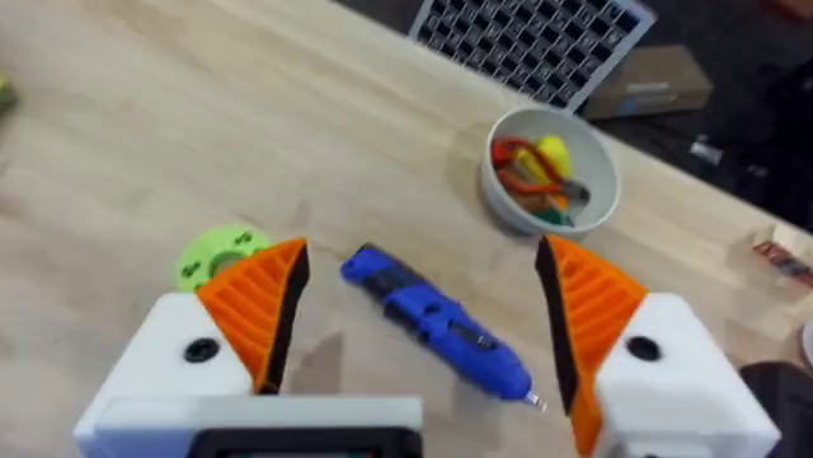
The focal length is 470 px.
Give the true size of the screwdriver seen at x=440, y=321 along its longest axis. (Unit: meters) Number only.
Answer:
0.227
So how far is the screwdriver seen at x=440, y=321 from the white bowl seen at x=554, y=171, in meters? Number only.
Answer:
0.206
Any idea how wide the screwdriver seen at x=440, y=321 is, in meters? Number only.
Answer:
0.050
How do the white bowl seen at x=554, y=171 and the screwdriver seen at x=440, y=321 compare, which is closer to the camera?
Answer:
screwdriver
